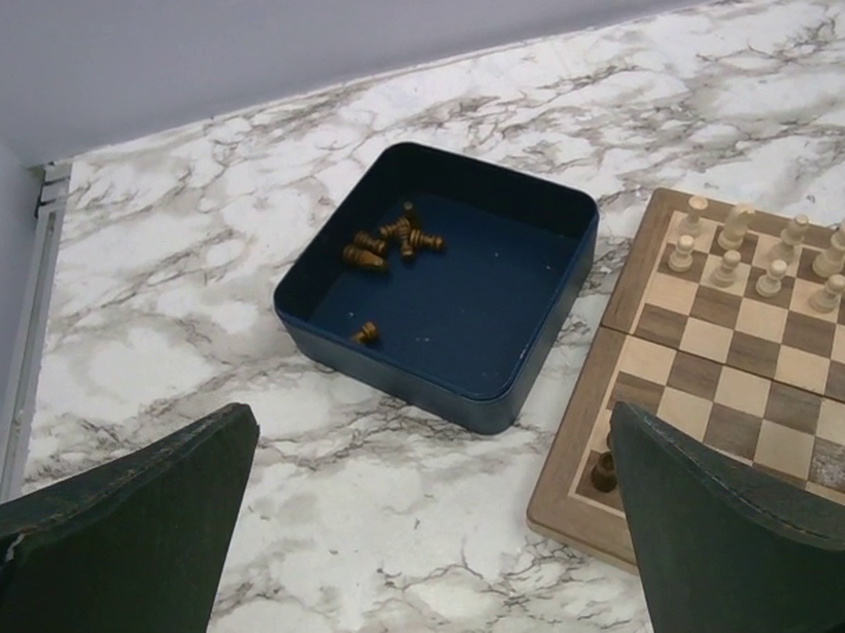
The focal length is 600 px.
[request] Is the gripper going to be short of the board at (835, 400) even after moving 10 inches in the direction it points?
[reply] No
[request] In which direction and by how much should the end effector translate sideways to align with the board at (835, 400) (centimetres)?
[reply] right 24
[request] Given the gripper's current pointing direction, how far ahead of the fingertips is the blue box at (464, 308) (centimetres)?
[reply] 24
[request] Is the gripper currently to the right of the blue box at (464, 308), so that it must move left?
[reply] No
